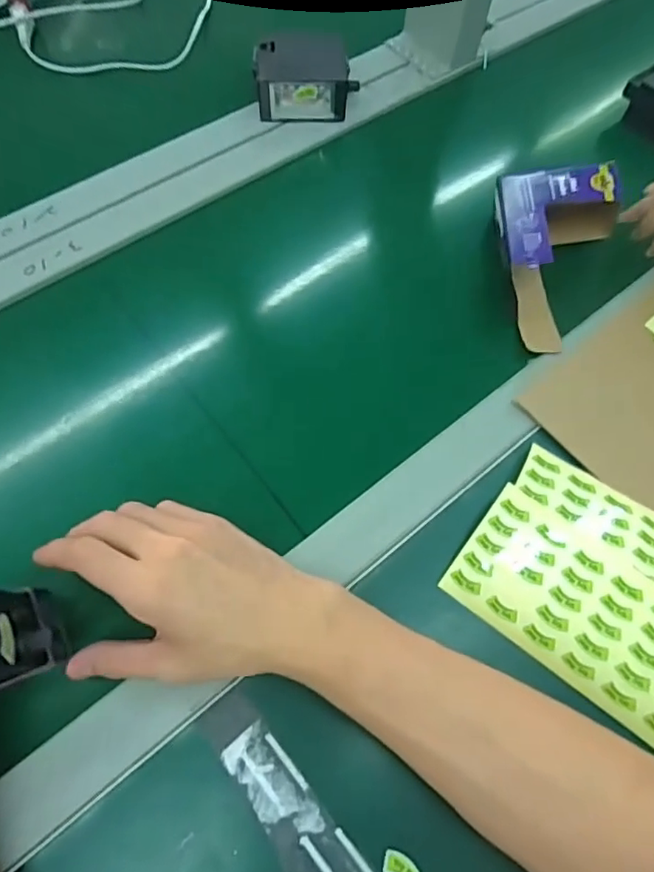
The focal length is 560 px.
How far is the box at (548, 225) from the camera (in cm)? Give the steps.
Opposite edges: (555, 169), (555, 353)
True size ~ 14.9 cm
Size in pixels = 353 - 169 = 184 px
Distance from the camera = focal length * true size / size in pixels = 560 * 14.9 / 184 = 45.3 cm
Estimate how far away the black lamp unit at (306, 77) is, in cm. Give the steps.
Opposite edges: (256, 83), (359, 83)
True size ~ 10.1 cm
Size in pixels = 359 - 256 = 103 px
Distance from the camera = focal length * true size / size in pixels = 560 * 10.1 / 103 = 54.9 cm
